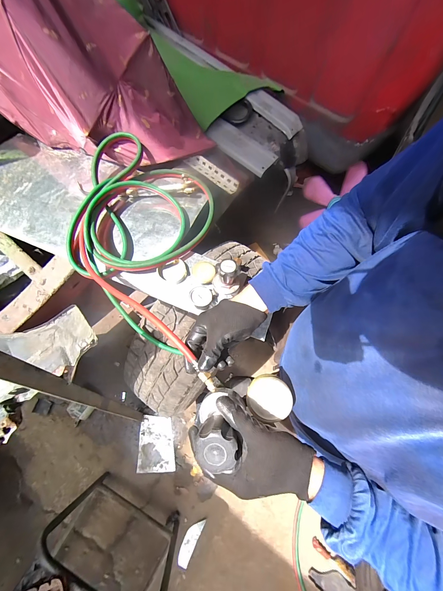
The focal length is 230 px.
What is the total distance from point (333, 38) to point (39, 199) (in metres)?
1.368

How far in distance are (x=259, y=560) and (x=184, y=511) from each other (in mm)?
426

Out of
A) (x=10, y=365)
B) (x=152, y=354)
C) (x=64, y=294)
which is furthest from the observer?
(x=64, y=294)

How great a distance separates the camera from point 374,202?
0.994 ft

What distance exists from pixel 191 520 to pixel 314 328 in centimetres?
135.4

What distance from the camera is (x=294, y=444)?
0.307m

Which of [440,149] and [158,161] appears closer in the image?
[440,149]

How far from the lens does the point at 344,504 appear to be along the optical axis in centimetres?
26.9

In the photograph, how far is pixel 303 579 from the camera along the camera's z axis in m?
1.099

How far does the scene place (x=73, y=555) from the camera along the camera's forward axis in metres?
1.058

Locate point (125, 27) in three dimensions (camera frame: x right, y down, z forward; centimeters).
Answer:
(-23.8, -66.3, 56.8)

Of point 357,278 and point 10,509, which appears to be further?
point 10,509

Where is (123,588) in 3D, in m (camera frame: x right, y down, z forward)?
(-0.451, 1.348, 1.057)

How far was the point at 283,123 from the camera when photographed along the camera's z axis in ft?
3.307

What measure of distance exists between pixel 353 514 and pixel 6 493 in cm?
165.1

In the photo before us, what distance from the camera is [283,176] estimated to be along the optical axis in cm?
148.3

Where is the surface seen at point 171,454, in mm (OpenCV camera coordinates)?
(-261, 830, 1204)

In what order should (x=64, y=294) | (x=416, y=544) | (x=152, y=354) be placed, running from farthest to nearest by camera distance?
(x=64, y=294) > (x=152, y=354) > (x=416, y=544)

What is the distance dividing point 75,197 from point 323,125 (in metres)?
1.141

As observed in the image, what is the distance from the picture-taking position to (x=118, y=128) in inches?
29.43

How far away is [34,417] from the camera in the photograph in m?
1.199

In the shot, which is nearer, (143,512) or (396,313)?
(396,313)

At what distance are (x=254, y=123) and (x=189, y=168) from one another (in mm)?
403
